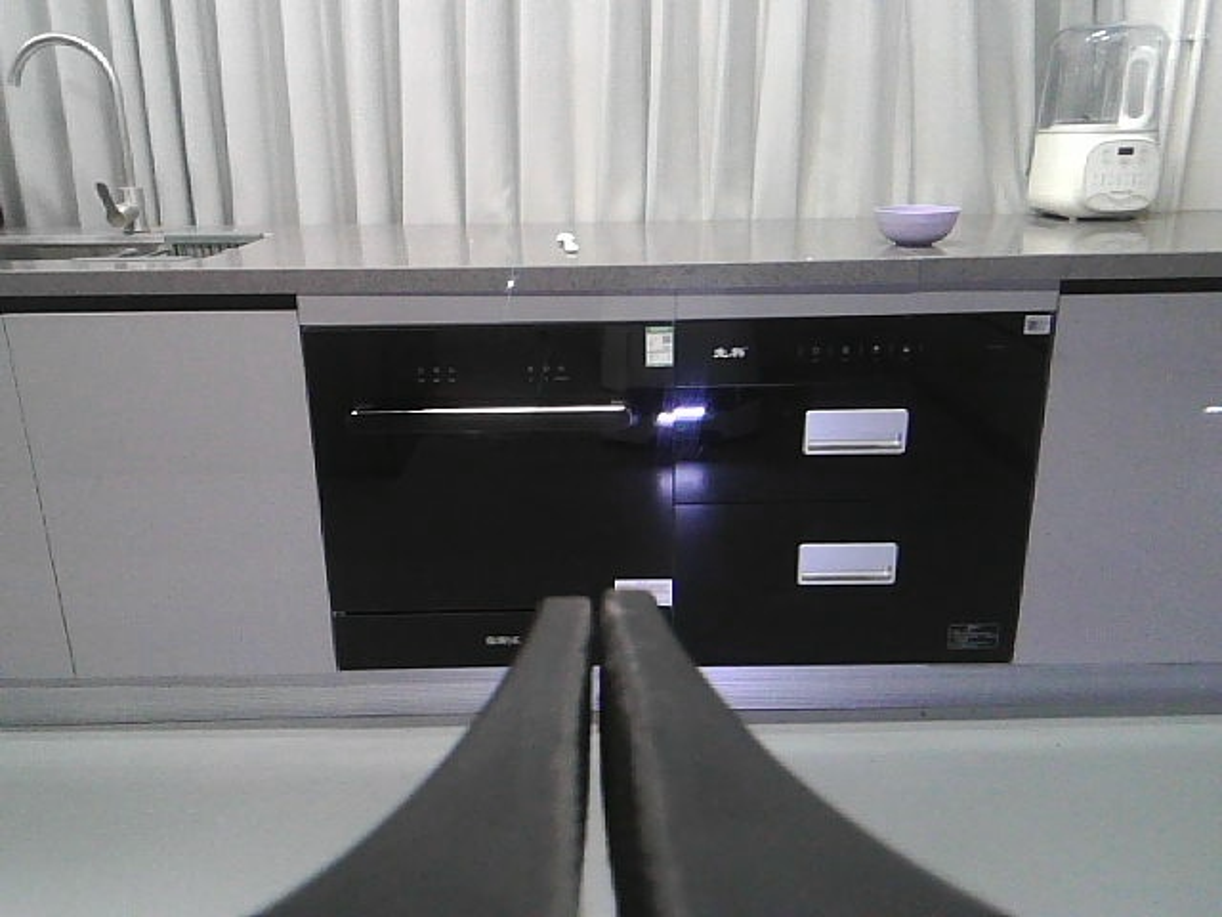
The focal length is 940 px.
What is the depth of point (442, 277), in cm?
144.3
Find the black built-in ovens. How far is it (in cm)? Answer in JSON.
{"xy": [669, 480], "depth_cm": 154.8}
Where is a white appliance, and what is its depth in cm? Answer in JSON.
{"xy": [1096, 125], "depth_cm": 182.4}
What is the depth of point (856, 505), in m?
1.56
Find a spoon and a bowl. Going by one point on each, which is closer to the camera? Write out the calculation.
Spoon: pixel (566, 241), depth ≈ 164.8 cm
Bowl: pixel (917, 224), depth ≈ 149.7 cm
Compare the depths: 149.7 < 164.8
Closer: bowl
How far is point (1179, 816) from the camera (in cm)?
143.2
